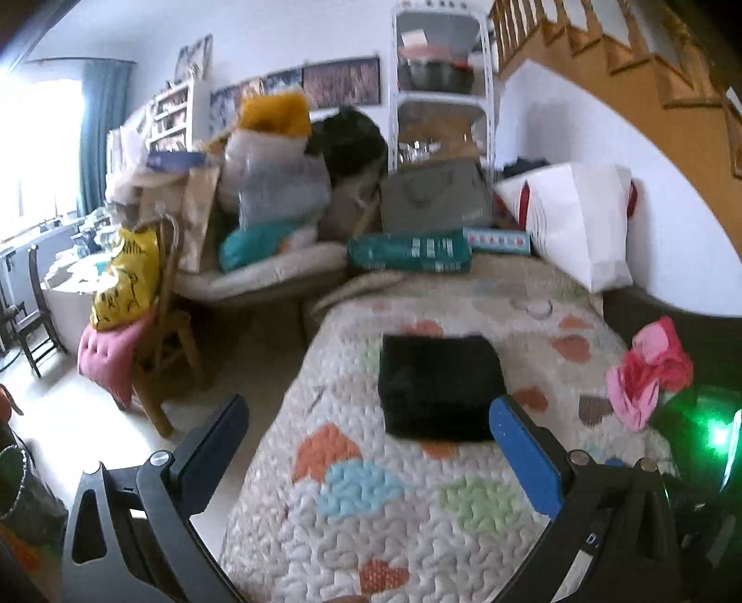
Q1. Tell me which of the white paper bag seen at 570,208 and the patterned quilted bedspread seen at 343,507 is more distant from the lens.
A1. the white paper bag

Q2. how long the green package seen at 436,252 in real life
(in centimetres)
A2. 33.2 cm

Q3. How far off is the green package seen at 436,252 from whoever took this picture? (in centimetres)
A3. 72.4 cm

